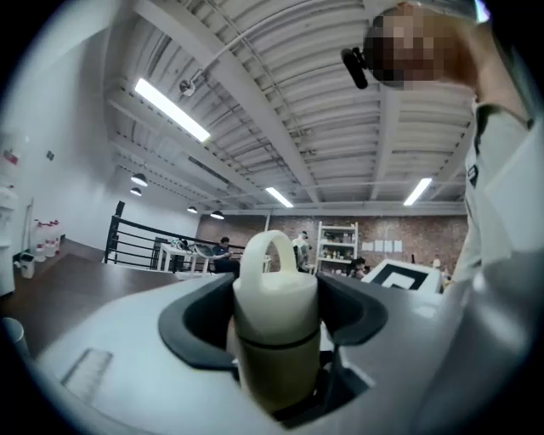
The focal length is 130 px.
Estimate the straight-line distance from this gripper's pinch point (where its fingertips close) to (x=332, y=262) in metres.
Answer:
3.603

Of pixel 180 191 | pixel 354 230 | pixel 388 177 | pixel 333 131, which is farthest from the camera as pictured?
pixel 180 191

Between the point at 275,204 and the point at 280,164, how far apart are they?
1.878 meters

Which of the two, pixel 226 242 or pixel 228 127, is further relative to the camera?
pixel 226 242

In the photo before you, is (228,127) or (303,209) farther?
(303,209)

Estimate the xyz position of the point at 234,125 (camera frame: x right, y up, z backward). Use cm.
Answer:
(-63.0, 144.0, -180.6)

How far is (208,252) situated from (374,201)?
3893 mm

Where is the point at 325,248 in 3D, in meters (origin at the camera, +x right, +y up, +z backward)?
(1.466, -0.969, -3.338)

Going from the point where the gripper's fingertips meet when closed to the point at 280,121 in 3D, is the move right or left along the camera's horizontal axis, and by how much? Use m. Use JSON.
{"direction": "right", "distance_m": 0.107}

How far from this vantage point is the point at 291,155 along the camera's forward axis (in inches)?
79.23

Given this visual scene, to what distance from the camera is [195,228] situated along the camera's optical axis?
5.486 m

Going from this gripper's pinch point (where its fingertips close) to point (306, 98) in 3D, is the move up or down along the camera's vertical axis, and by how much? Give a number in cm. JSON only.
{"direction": "up", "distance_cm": 147.9}

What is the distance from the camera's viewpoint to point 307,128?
1697mm

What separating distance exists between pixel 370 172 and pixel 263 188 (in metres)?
2.846

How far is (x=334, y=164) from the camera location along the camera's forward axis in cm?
233.1

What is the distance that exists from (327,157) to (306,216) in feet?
7.173

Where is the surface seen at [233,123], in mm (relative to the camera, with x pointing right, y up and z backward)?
(-636, 1450, -1772)

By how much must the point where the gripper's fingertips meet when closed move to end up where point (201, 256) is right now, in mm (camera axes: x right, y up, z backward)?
(-1145, -631, -1740)

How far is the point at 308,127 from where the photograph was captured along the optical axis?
1.681 meters

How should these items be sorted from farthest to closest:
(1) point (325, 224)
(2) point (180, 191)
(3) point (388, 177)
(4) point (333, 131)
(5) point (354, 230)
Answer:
1. (2) point (180, 191)
2. (1) point (325, 224)
3. (5) point (354, 230)
4. (3) point (388, 177)
5. (4) point (333, 131)

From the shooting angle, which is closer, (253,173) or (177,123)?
(177,123)

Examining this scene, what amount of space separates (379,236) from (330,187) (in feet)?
6.264

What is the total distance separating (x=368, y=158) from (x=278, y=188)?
2.422 meters

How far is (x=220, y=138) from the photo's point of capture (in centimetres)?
211.5

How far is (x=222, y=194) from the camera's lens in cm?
466.1

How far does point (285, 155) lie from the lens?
6.200ft

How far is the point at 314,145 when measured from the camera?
6.546 ft
